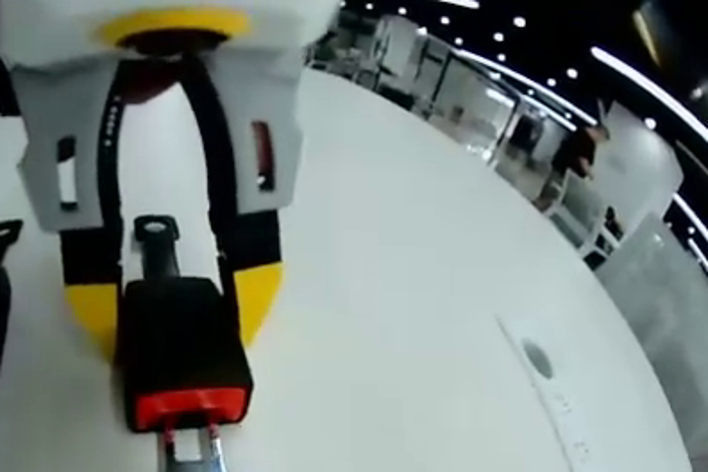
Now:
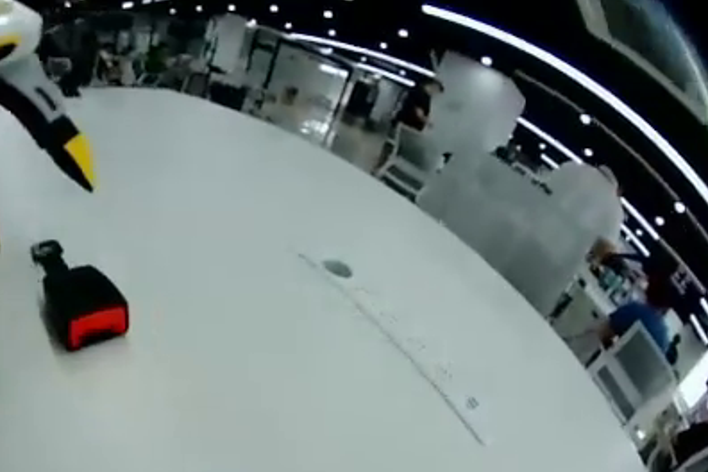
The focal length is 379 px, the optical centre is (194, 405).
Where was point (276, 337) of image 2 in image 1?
[458, 468]
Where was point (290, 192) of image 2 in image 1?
[480, 225]
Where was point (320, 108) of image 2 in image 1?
[485, 134]
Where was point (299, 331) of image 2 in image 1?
[487, 462]
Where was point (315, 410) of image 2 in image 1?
out of view
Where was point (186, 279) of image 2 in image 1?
[353, 331]
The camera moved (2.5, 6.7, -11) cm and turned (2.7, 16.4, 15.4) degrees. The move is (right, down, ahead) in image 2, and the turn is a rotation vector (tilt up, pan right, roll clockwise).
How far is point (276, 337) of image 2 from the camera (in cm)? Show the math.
Match in image 1: (458, 468)
Lens distortion: too large to triangulate
Estimated depth ≈ 30.5 cm
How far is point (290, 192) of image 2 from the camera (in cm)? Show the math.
Match in image 1: (480, 225)
Lens distortion: too large to triangulate
Estimated depth ≈ 54.9 cm
